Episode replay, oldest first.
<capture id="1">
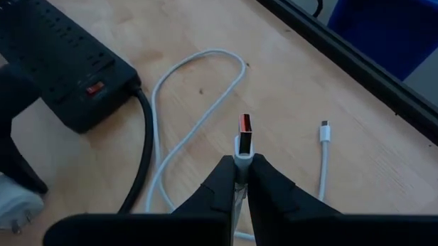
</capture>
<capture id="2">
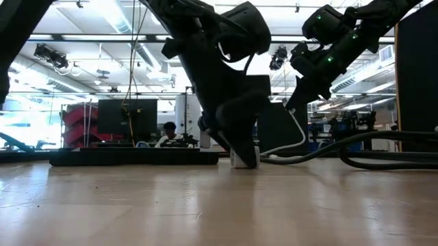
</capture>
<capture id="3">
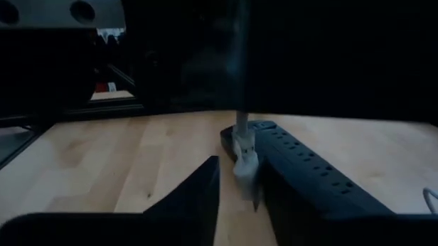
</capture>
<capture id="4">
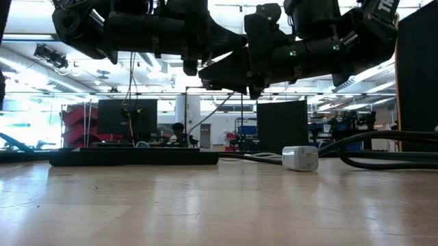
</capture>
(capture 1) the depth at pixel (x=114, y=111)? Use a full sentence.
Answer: Pixel (x=114, y=111) appears at a camera distance of 28.3 centimetres.
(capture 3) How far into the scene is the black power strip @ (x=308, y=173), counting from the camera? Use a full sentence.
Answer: The depth at the black power strip @ (x=308, y=173) is 27.0 centimetres.
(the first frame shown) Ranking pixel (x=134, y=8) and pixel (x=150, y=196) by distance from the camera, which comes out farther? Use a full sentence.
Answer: Between pixel (x=134, y=8) and pixel (x=150, y=196), the object deeper in the scene is pixel (x=134, y=8).
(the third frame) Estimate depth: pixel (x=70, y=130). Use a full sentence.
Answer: Seen from the camera, pixel (x=70, y=130) lies at a depth of 47.1 centimetres.
